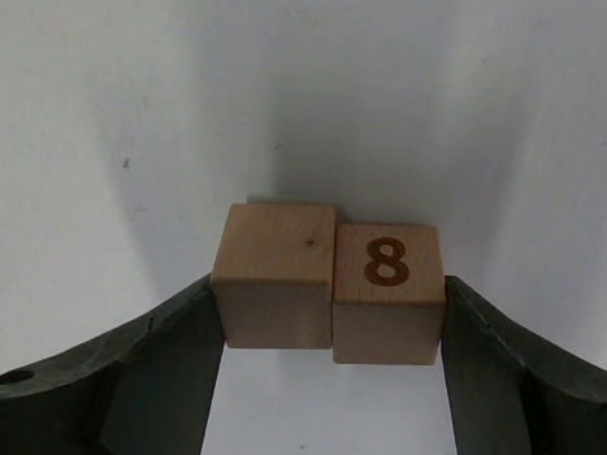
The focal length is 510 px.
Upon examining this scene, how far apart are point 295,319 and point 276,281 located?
0.01m

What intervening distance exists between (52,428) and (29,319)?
16.6cm

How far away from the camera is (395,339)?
14.0cm

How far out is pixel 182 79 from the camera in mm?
136

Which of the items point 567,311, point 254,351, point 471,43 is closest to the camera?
point 471,43

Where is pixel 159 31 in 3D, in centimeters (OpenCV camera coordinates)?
(-3.5, -4.8, 12.9)

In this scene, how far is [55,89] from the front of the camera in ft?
0.47

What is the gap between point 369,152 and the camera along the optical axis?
0.14m

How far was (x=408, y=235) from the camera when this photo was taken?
0.483ft

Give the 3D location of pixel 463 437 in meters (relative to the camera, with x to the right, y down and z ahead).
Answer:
(0.035, 0.047, 0.111)

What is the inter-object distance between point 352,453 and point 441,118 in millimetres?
180

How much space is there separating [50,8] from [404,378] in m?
0.17

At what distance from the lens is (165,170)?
0.510 ft

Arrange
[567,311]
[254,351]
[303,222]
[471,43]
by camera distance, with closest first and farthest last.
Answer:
[471,43], [303,222], [567,311], [254,351]

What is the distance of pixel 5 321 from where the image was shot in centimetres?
21.7

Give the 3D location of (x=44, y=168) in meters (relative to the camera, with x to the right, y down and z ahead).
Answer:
(-0.078, -0.018, 0.162)

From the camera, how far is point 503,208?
5.71 inches

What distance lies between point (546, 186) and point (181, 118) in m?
0.10

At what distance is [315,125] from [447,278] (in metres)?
0.06

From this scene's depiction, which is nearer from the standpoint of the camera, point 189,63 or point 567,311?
point 189,63

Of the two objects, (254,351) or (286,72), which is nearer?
(286,72)

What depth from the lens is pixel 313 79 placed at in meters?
0.13

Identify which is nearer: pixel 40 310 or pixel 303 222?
pixel 303 222
